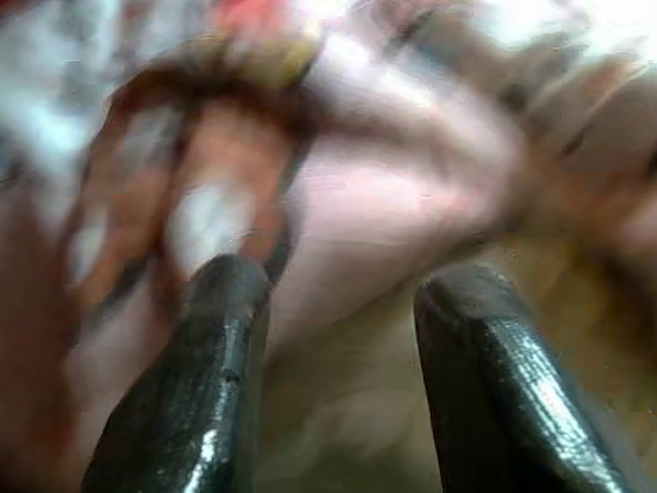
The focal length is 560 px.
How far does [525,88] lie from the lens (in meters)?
0.336

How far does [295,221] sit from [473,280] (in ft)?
0.569

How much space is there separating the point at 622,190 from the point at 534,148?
0.182 feet

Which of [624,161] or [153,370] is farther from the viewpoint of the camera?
[624,161]

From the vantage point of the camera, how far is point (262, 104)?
307 mm

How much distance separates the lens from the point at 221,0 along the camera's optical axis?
40.0 centimetres

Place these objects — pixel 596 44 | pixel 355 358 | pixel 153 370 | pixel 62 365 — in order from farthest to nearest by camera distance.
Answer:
1. pixel 596 44
2. pixel 355 358
3. pixel 62 365
4. pixel 153 370

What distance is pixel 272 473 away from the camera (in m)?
0.296

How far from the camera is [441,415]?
0.283ft

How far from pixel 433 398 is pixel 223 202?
0.181 metres

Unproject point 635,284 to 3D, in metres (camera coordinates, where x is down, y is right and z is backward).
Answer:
(0.020, 0.155, -0.284)

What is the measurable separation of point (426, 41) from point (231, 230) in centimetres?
21.4

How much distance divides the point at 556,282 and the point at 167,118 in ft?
0.765

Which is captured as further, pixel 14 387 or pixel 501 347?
pixel 14 387

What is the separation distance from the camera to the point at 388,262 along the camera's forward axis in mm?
277

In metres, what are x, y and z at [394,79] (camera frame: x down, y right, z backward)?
(-0.101, 0.039, -0.337)

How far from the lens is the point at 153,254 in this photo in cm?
24.1

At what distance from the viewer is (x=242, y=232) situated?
24.8cm

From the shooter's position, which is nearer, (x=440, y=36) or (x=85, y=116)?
(x=85, y=116)

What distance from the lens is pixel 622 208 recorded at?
0.294 meters

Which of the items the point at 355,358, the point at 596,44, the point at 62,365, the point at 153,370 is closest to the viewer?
the point at 153,370

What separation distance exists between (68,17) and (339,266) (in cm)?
24.7

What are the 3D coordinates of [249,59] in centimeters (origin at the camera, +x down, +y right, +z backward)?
(-10.1, -4.3, -29.7)
